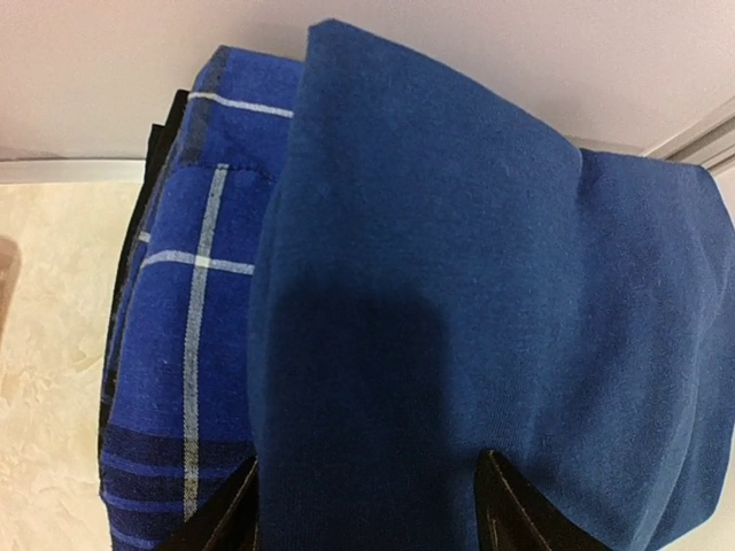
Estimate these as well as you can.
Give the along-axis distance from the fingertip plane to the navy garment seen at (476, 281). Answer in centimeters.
2.9cm
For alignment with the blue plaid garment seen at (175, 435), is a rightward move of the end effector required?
no
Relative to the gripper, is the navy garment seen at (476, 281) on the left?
no
